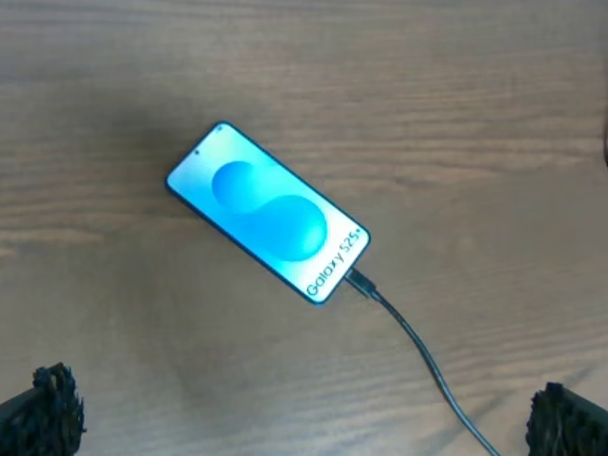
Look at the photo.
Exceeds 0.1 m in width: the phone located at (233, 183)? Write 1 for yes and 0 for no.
0

